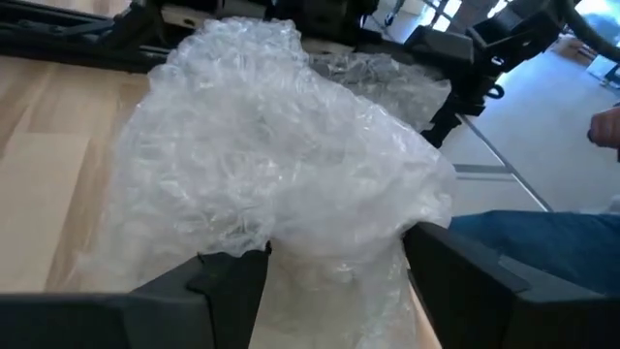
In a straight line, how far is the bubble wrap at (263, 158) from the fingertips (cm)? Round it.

Approximately 4 cm

